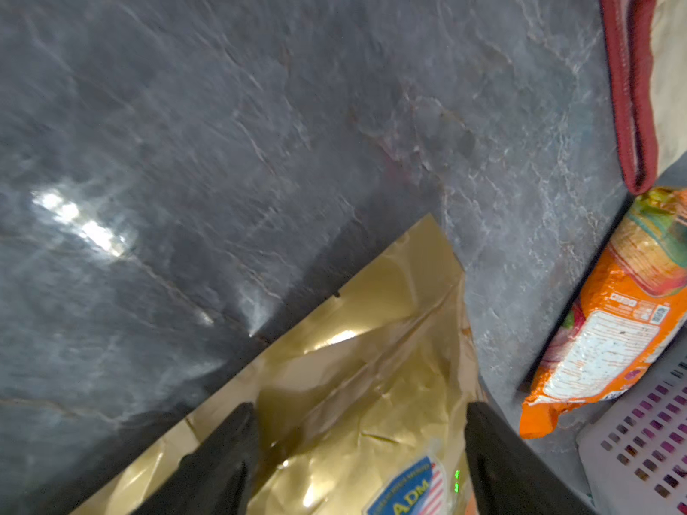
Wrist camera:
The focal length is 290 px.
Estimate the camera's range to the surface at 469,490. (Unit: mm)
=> 109 mm.
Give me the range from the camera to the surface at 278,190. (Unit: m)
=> I'd estimate 0.091 m.
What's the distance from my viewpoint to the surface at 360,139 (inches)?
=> Looks like 3.7 in.
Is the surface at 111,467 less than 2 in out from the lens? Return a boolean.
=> False
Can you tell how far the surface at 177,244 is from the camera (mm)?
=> Estimated at 87 mm.
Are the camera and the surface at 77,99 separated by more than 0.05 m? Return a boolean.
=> True
